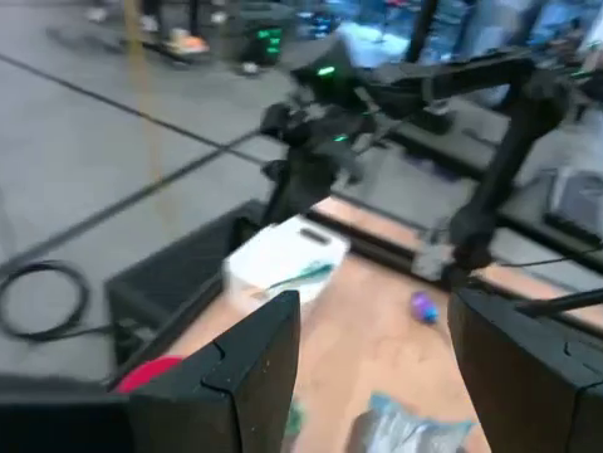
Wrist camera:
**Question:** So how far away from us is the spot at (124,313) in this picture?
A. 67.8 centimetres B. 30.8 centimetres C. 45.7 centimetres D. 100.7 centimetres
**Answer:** D

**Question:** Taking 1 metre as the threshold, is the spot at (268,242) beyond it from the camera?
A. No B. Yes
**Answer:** A

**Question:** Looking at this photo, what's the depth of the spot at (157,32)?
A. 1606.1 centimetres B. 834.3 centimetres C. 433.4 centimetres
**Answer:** C

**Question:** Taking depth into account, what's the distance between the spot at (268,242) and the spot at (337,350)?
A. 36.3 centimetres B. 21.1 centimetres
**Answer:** B

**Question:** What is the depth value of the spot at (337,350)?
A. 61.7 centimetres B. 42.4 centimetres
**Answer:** A

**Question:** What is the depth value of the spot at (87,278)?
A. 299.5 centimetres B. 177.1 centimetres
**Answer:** B

